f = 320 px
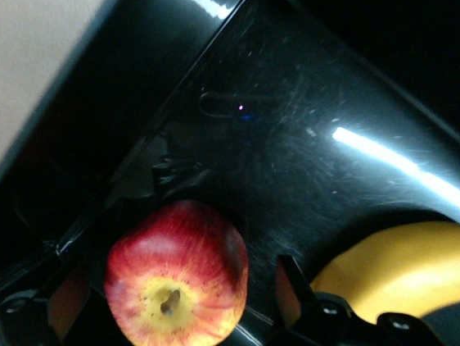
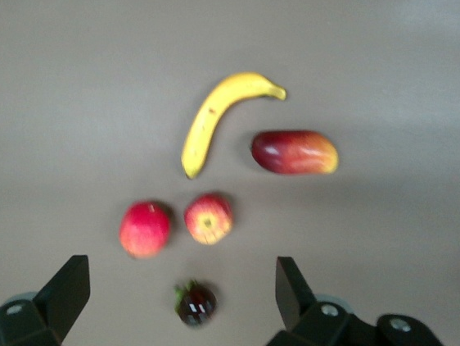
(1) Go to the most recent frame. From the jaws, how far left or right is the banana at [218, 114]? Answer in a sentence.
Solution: Lining my fingers up with the banana at [218, 114] takes a sideways move of 3.2 centimetres right.
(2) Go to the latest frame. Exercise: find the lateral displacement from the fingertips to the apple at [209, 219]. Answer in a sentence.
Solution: The side-to-side move that centers the gripper on the apple at [209, 219] is 1.9 centimetres right.
